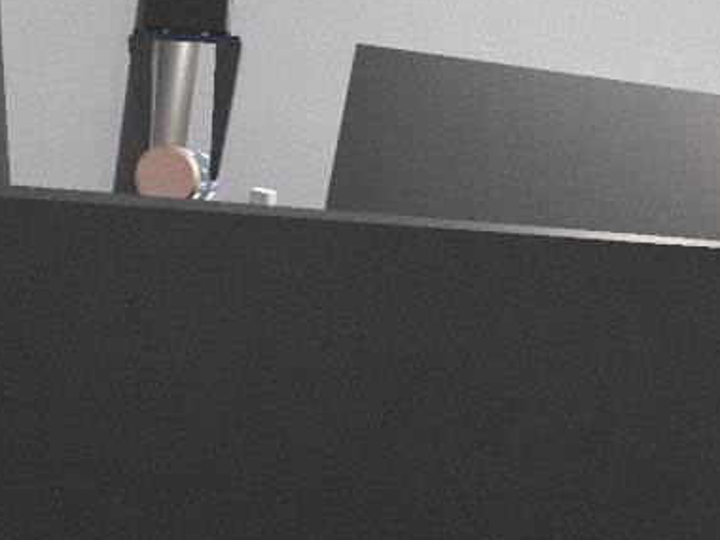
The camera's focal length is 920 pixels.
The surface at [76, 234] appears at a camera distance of 0.270 m.
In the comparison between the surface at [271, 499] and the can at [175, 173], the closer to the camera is the surface at [271, 499].
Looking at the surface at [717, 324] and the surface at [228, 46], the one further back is the surface at [228, 46].
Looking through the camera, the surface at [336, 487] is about 0.371 m away.
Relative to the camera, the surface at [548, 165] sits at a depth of 1.591 m.
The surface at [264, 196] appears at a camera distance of 1.051 m.
